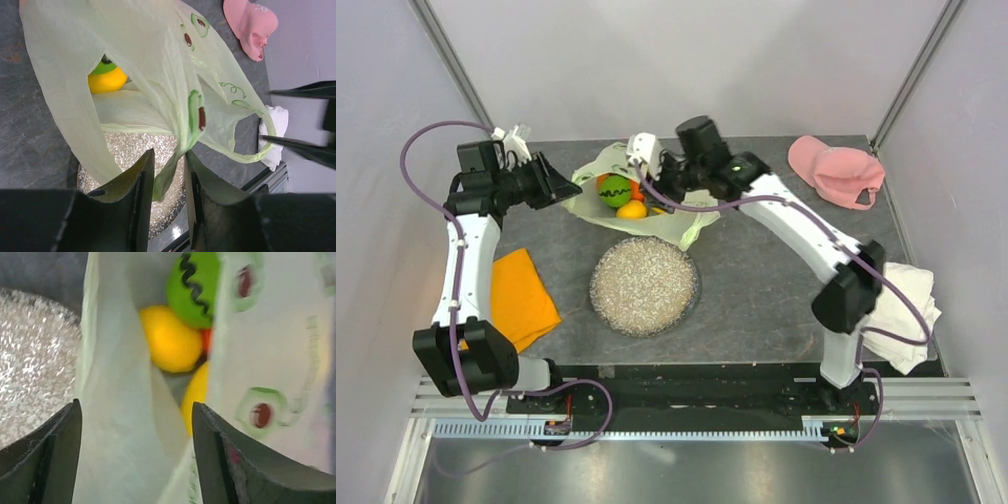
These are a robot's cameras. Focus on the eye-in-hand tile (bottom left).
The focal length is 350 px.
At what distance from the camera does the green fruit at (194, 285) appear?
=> I'd estimate 0.343 metres.
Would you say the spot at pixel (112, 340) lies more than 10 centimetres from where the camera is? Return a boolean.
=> true
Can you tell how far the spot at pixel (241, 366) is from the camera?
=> The spot at pixel (241, 366) sits about 0.267 metres away.
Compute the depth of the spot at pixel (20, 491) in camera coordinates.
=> About 0.074 metres from the camera.
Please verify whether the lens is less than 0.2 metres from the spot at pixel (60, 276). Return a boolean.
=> false
